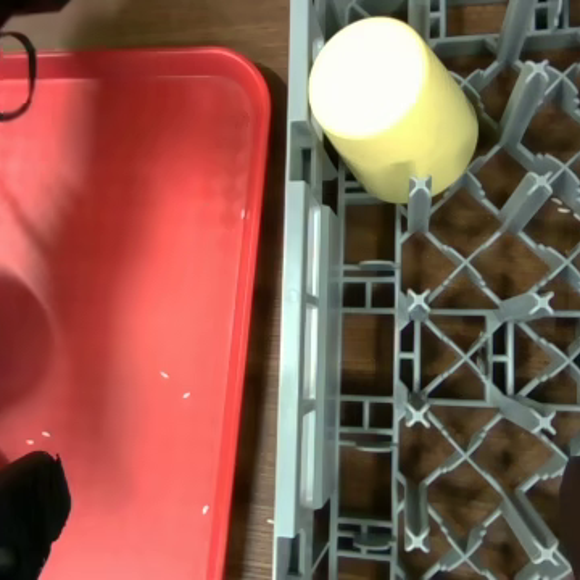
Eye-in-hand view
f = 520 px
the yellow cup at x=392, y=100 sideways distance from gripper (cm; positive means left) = -3.6
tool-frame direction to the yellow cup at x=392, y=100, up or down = up
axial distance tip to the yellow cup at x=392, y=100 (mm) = 175
